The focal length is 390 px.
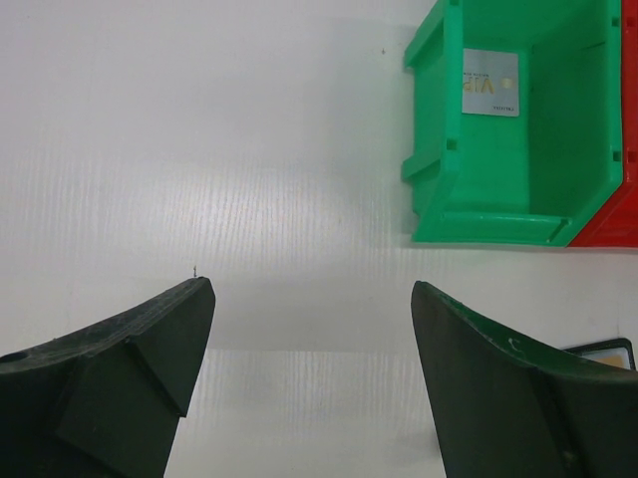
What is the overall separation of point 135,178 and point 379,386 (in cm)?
23.7

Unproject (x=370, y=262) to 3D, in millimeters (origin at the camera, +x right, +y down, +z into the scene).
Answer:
(36, 15, 299)

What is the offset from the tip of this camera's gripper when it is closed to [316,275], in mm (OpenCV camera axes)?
(-1, 8, 143)

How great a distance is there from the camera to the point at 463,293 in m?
0.308

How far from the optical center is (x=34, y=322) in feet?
0.871

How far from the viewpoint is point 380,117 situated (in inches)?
12.02

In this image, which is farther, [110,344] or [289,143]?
[289,143]

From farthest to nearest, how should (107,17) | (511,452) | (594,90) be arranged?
1. (107,17)
2. (594,90)
3. (511,452)

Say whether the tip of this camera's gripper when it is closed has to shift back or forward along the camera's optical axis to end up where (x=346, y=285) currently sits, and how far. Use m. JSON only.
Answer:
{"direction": "forward", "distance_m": 0.146}

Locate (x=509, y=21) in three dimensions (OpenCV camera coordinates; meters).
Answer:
(0.135, -0.161, 0.280)

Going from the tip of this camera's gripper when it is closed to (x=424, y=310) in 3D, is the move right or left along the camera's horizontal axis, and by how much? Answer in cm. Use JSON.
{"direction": "right", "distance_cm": 3.8}

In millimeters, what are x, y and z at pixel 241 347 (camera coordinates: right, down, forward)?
(-59, 76, 283)

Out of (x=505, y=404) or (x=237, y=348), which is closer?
(x=505, y=404)

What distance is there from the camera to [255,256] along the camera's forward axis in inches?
11.32

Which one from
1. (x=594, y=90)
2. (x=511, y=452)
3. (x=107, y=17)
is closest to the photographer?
(x=511, y=452)

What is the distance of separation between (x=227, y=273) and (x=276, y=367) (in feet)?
0.256

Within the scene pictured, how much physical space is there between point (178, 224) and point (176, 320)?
0.183 metres

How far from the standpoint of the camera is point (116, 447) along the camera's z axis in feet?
0.268

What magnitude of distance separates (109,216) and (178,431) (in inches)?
6.32

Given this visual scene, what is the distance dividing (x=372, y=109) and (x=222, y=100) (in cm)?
11.4

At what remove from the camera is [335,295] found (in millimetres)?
294

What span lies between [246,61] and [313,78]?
0.052 metres

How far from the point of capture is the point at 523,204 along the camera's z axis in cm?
31.4

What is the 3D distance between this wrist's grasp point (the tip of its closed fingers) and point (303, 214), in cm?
14.9

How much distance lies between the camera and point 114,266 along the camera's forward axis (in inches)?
10.79

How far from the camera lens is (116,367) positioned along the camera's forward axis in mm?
81

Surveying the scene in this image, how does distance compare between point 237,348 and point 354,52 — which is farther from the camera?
point 354,52
